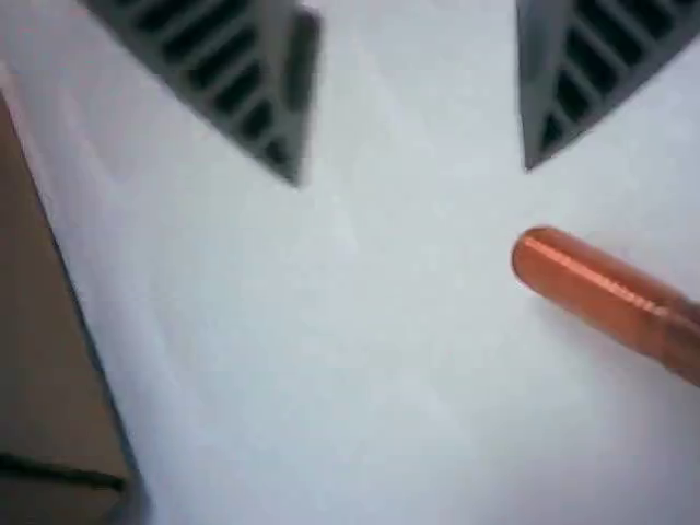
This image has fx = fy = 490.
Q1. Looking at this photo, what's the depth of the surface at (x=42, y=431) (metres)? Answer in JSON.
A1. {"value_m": 0.145}

